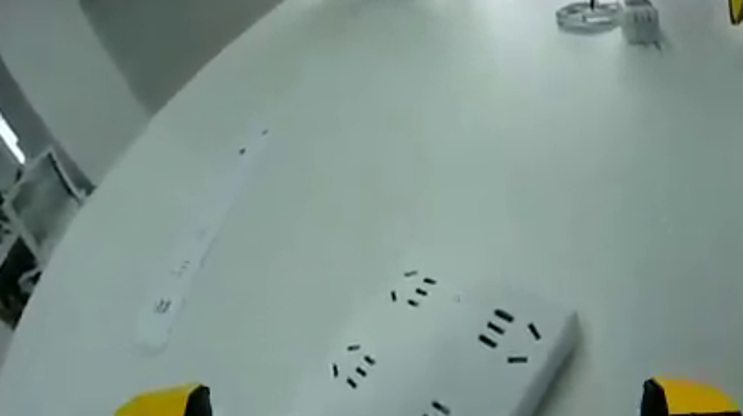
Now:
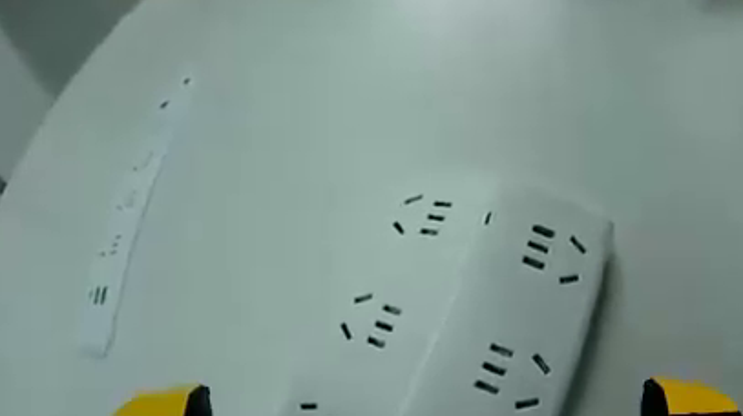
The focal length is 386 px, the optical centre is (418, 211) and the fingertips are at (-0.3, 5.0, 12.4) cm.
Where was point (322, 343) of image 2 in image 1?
[315, 377]
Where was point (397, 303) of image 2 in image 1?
[374, 356]
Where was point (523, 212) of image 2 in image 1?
[487, 298]
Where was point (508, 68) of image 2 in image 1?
[537, 152]
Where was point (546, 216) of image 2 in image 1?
[509, 303]
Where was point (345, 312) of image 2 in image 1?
[339, 356]
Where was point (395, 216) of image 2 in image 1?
[394, 285]
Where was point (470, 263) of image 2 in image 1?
[436, 334]
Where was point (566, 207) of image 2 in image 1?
[530, 297]
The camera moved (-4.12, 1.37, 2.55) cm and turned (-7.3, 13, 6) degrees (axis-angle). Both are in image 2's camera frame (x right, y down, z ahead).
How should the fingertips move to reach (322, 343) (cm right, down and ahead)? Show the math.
In image 1: (315, 377)
Lens distortion: large, but it mostly cancels out here
With the camera's turn undone = (315, 377) rotated by (7.3, -13, -6) degrees = (238, 347)
Disparity in x = 238 − 322 = -84 px
Pixels from centre = 238 − 418 = -180 px
Depth = (focal length × move right − pixels from centre × move ahead) / disparity = (386 × (-4.12) − (-180) × 2.55) / (-84) = (-1590.32 − (-459)) / (-84) = -1131.32 / (-84) = 13.5 cm
Right of the camera ≈ -3.6 cm
Down from the camera ≈ 5.0 cm
From the fingertips = (right, down, depth) − fingertips = (-3.6, 5.0, 13.5) − (-0.3, 5.0, 12.4) = (-3.3, 0.0, 1.1) cm
Between the fingers? maybe
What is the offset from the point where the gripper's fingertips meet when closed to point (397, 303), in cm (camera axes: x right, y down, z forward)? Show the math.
In image 1: (374, 356)
Lens distortion: small
With the camera's turn undone = (374, 356) rotated by (7.3, -13, -6) degrees = (298, 316)
Disparity in x = 298 − 397 = -99 px
Pixels from centre = 298 − 418 = -120 px
Depth = (focal length × move right − pixels from centre × move ahead) / disparity = (386 × (-4.12) − (-120) × 2.55) / (-99) = (-1590.32 − (-306)) / (-99) = -1284.32 / (-99) = 13.0 cm
Right of the camera = (x − centre x) × depth / focal length = (397 − 418) × 13.0 / 386 = -0.7 cm
Down from the camera = (y − centre y) × depth / focal length = (303 − 211) × 13.0 / 386 = 3.1 cm
From the fingertips = (right, down, depth) − fingertips = (-0.7, 3.1, 13.0) − (-0.3, 5.0, 12.4) = (-0.4, -1.9, 0.6) cm
Between the fingers? no
